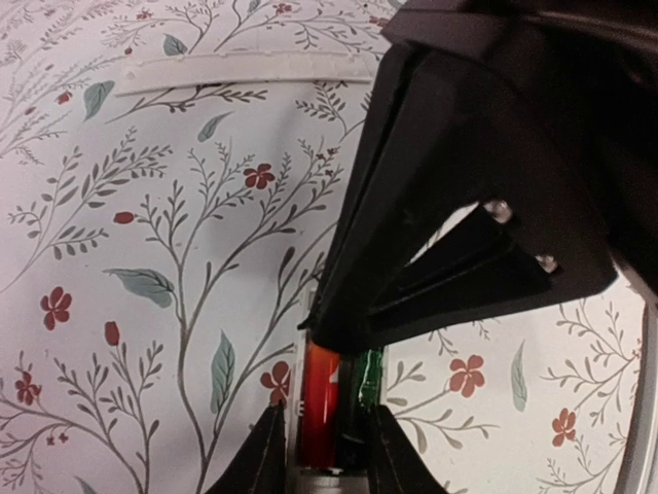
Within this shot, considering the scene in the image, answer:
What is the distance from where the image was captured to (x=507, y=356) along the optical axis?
0.440 ft

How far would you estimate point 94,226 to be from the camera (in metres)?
0.128

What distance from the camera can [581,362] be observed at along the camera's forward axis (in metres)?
0.138

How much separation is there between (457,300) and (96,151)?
16.9 centimetres

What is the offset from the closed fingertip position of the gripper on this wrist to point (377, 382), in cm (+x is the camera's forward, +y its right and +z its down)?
(0.6, 1.5, -0.9)

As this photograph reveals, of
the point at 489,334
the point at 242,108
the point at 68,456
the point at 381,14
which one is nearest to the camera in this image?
the point at 68,456

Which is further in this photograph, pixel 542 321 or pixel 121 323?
pixel 542 321

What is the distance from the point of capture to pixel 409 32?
0.222ft

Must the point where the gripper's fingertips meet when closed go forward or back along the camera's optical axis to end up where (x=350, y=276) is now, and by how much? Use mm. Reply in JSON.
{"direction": "back", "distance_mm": 18}

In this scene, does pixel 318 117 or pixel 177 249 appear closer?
pixel 177 249

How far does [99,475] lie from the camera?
8.8 centimetres

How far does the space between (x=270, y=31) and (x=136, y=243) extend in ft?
0.549

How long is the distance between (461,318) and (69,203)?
164 millimetres

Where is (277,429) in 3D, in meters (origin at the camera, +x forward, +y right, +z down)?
(0.080, -0.013, 0.048)

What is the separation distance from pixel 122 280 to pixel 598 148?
0.488ft

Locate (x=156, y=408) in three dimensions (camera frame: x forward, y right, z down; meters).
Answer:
(0.104, -0.059, 0.058)

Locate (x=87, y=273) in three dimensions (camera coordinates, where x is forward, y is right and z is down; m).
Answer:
(0.119, -0.096, 0.013)

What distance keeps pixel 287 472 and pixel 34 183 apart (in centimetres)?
17.1

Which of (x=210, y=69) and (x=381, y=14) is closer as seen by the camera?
(x=210, y=69)

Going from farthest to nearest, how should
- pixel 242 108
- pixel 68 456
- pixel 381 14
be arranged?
1. pixel 381 14
2. pixel 242 108
3. pixel 68 456

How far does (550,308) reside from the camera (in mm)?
148

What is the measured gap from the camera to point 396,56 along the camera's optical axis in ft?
0.225

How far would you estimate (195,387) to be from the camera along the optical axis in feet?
0.361

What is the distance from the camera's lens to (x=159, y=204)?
0.138 meters

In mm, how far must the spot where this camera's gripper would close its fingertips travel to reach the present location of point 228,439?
39

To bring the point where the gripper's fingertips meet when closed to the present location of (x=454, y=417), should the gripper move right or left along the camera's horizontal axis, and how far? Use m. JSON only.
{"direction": "right", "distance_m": 0.050}

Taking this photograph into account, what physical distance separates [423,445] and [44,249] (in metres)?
0.175
